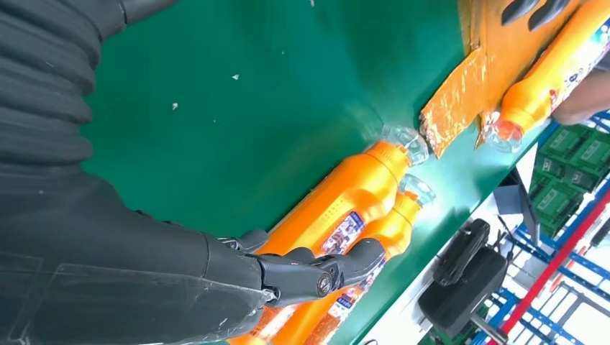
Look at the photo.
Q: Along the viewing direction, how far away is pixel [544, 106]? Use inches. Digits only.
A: 19.9
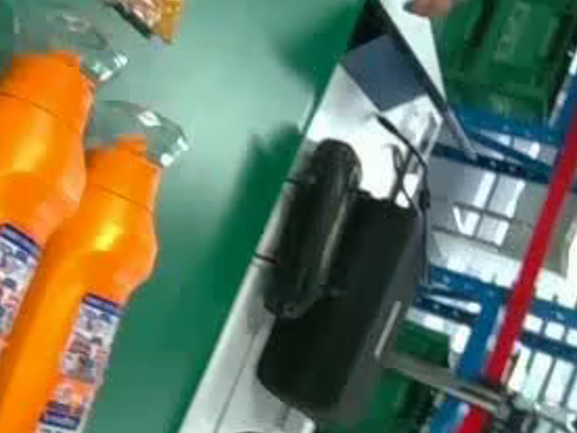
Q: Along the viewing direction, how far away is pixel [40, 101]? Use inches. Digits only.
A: 17.3
